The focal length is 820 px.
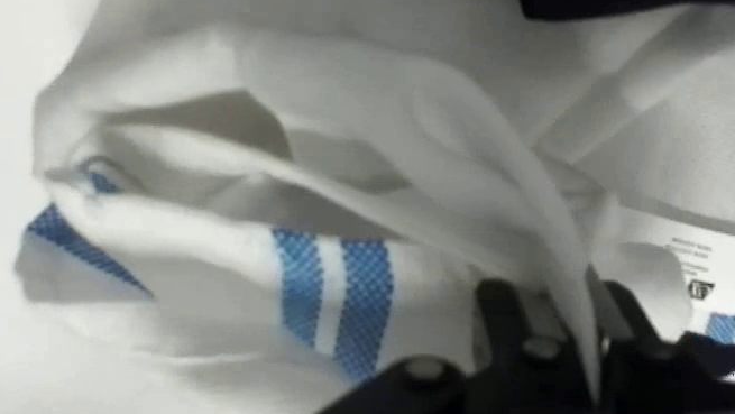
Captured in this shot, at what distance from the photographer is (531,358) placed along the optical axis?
12.7cm

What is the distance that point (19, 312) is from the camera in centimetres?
37.0

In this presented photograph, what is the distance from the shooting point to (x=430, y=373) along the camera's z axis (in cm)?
11.9

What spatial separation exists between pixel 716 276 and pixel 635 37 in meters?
0.084

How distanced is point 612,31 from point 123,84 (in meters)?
0.128

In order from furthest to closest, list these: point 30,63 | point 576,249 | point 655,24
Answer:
point 30,63, point 655,24, point 576,249

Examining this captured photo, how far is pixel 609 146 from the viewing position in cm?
23.9

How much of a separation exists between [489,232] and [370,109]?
3.6 cm

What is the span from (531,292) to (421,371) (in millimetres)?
43

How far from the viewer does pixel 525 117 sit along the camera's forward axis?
0.221 meters

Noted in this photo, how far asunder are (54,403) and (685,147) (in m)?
0.316

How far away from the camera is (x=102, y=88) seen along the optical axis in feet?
0.651

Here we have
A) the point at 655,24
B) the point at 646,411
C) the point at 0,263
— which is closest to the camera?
the point at 646,411

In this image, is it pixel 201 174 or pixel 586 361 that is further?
pixel 201 174

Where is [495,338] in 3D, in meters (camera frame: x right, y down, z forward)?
(0.022, 0.022, 0.137)

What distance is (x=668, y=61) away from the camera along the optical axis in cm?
22.7

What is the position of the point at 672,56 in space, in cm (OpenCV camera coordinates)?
(8.5, -4.2, 22.6)

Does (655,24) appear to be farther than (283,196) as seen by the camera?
Yes

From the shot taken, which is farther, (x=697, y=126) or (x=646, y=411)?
(x=697, y=126)

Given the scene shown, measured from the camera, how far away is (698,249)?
0.823 ft

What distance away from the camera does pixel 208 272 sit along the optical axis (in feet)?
0.624

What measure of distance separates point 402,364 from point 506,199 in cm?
5.1

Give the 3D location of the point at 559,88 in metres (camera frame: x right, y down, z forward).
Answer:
(0.053, -0.033, 0.225)
